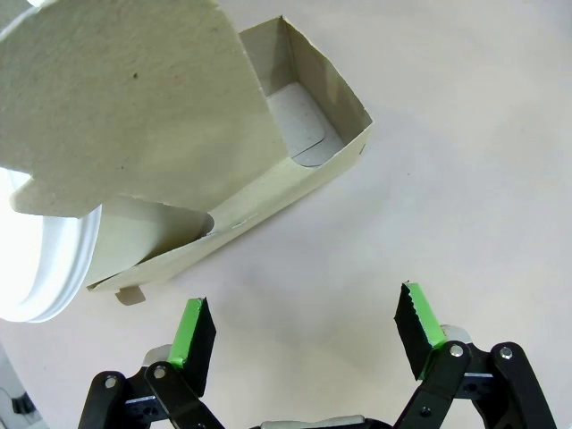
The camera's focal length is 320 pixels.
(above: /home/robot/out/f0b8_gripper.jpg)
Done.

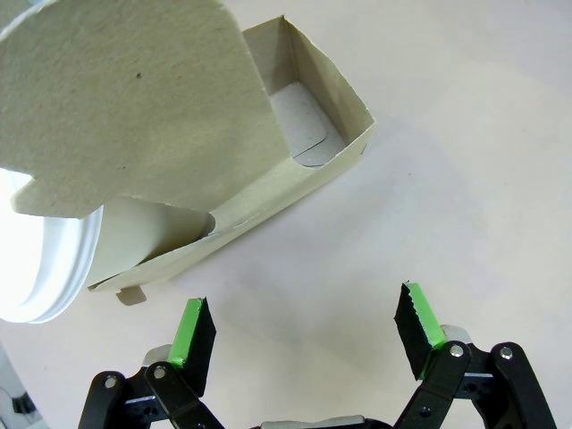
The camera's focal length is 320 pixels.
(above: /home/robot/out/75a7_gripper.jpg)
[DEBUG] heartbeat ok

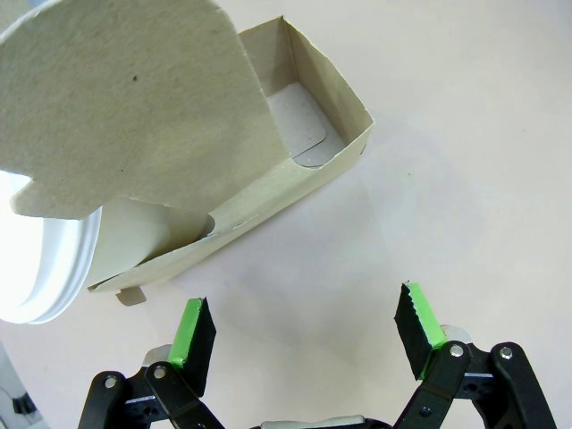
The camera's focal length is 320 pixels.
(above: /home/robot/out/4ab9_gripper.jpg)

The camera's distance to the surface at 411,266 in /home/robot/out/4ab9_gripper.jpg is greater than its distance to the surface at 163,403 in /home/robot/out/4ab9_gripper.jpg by 150 millimeters.
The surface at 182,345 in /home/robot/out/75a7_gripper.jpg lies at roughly 102 millimeters from the camera.
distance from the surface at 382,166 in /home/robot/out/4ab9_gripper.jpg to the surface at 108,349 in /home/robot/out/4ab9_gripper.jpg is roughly 291 millimeters
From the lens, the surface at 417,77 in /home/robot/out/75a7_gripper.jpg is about 234 millimeters away.
